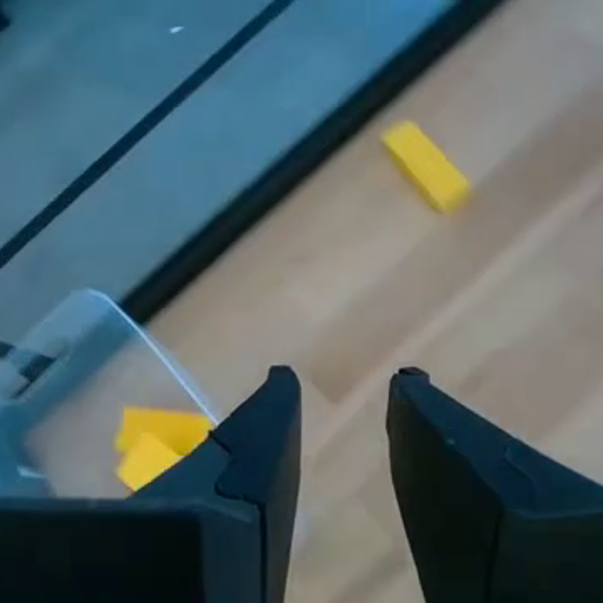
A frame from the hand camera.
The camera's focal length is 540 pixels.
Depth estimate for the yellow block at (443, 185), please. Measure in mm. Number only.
369

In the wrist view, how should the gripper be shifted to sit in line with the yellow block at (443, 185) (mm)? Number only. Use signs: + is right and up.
[93, 8]

